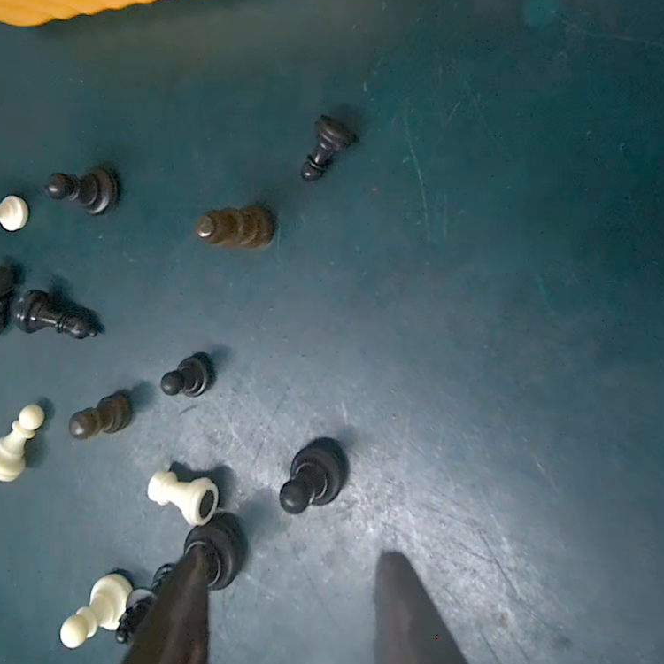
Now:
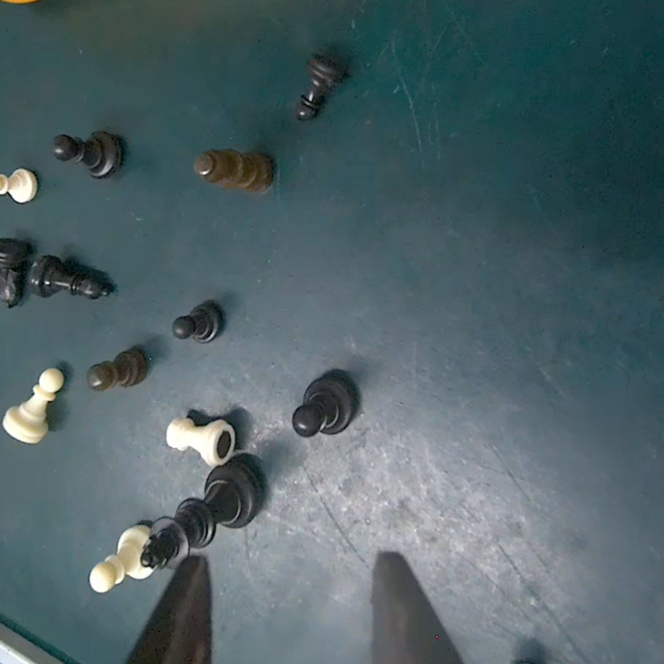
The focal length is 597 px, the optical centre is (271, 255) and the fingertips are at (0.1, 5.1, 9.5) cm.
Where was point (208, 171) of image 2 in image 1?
[208, 233]
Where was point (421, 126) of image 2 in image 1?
[429, 199]
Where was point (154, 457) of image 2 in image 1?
[133, 506]
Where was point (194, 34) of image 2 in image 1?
[200, 76]
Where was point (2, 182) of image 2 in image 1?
out of view
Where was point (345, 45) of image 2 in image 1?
[356, 108]
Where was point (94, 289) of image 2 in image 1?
[81, 329]
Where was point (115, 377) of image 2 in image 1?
[98, 425]
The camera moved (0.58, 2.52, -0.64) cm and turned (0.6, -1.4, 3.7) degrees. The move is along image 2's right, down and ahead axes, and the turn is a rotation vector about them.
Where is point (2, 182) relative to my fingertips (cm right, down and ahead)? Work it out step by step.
Match in image 1: out of view, so can't triangulate
Depth ≈ 29.8 cm
Right of the camera ≈ -13.5 cm
Down from the camera ≈ -3.4 cm
From the fingertips = (right, down, depth) − fingertips = (-13.5, -3.4, 29.8) − (0.1, 5.1, 9.5) = (-13.6, -8.5, 20.3) cm
If I closed now, would that point be between the fingertips? no
